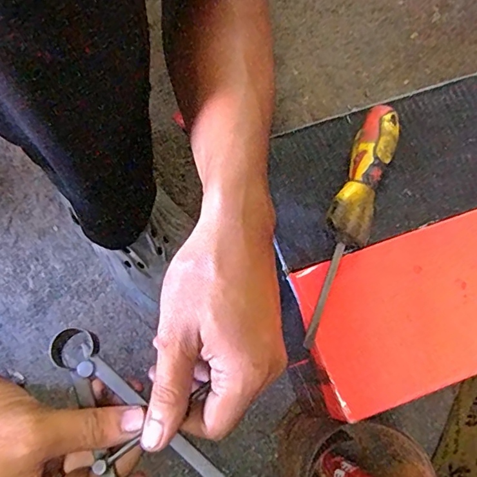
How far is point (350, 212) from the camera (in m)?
0.34
